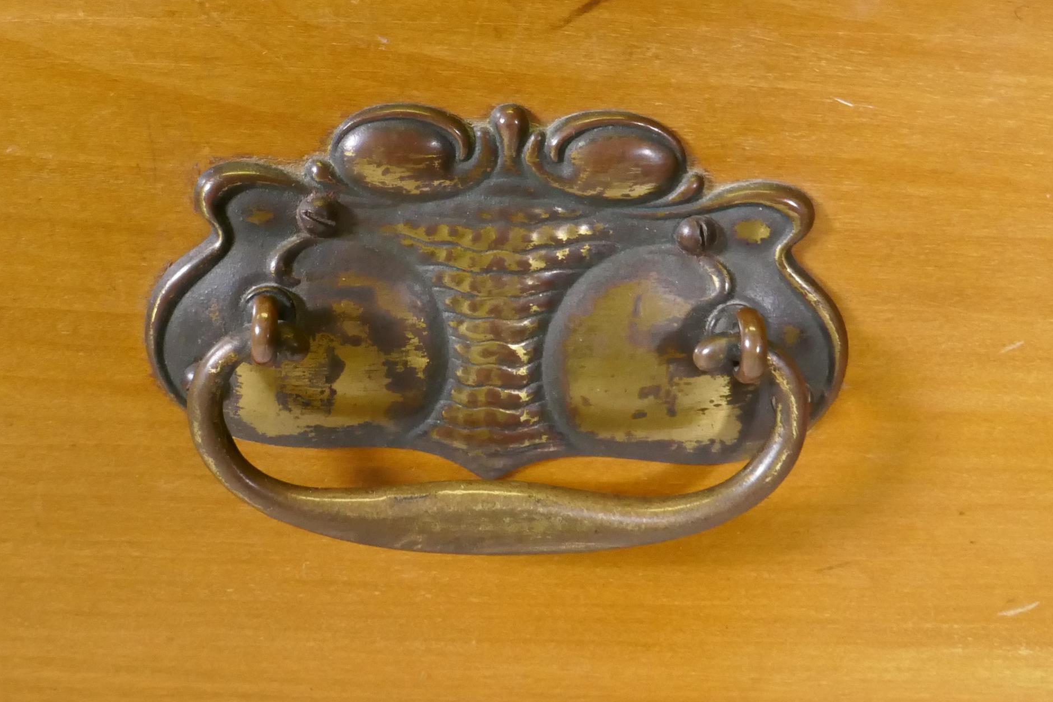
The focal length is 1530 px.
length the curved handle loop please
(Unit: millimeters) ~79 mm
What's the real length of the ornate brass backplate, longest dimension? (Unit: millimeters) ~95 mm
